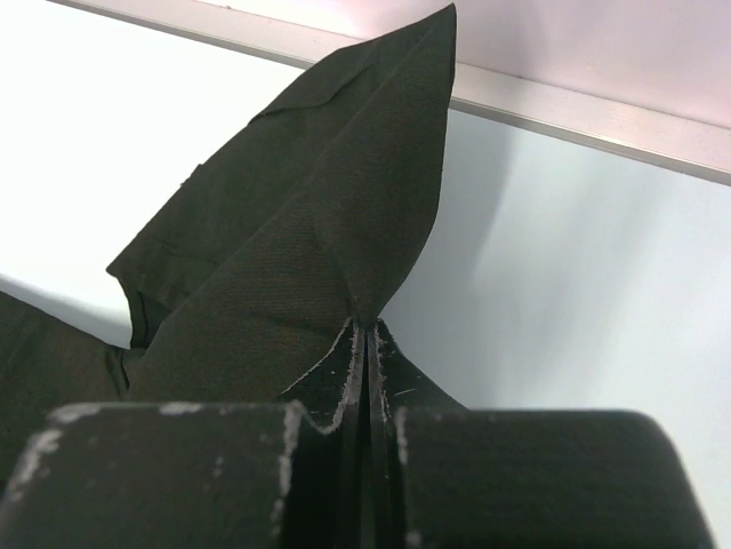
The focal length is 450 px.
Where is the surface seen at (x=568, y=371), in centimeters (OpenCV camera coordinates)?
(10.0, 4.9, 22.5)

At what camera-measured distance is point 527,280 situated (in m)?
0.24

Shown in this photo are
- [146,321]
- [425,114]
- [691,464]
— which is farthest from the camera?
[146,321]

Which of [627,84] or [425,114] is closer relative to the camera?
[425,114]

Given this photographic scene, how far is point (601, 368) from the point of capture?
0.22m

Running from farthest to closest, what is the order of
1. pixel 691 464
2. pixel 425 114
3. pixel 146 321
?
pixel 146 321 > pixel 691 464 > pixel 425 114

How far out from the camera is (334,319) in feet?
0.56

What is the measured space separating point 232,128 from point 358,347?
0.21 metres

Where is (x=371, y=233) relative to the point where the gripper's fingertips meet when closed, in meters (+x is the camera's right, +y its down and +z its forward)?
(0.002, -0.031, 0.012)

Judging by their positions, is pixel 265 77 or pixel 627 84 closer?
pixel 627 84

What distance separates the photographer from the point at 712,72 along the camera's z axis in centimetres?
19.3

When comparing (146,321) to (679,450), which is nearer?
(679,450)

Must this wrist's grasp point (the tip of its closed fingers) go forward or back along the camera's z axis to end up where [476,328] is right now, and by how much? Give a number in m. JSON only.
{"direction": "forward", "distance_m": 0.087}

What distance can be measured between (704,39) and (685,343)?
0.14 metres

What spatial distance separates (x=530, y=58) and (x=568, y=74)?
0.02 m

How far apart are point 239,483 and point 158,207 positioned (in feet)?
0.93

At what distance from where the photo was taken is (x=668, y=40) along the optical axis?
186 millimetres

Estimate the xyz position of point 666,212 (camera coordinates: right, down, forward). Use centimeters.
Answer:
(15.2, -3.1, 22.8)

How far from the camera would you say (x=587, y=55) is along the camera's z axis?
0.21m

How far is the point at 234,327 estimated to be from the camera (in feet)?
0.61

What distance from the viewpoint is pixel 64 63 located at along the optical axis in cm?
31.2

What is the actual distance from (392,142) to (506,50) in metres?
0.11

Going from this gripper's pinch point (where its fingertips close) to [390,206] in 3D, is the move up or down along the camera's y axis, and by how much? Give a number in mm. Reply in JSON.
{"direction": "up", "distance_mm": 41}

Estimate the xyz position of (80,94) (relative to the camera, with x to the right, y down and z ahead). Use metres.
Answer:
(-0.197, -0.122, 0.305)

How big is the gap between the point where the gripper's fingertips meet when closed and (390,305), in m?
0.10

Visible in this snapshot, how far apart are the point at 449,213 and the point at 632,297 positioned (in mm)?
102

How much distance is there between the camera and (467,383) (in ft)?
0.76
